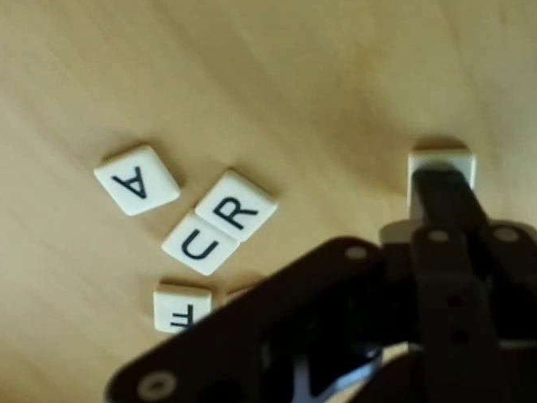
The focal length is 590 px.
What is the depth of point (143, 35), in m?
0.15
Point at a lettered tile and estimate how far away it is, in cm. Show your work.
Position in the image: (135, 179)
Opposite edges: (119, 155), (155, 207)
Size in pixels = sqrt((155 - 119)**2 + (207 - 155)**2) = 63 px
Real size ~ 1.9 cm
Distance = focal length * real size / size in pixels = 590 * 1.9 / 63 = 17.8 cm
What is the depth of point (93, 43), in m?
0.16
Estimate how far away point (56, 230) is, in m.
0.19
